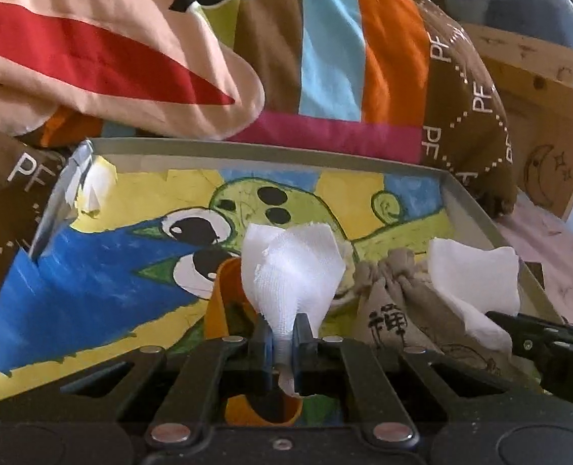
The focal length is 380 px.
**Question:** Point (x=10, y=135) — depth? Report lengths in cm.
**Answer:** ~24.0cm.

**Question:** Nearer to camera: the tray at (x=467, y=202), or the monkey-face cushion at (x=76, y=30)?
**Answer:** The monkey-face cushion.

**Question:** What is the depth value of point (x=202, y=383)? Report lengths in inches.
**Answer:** ~3.0in.

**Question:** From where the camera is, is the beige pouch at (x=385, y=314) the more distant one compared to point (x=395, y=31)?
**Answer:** No.

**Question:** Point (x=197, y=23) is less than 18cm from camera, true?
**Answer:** No.

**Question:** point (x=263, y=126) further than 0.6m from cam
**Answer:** No.

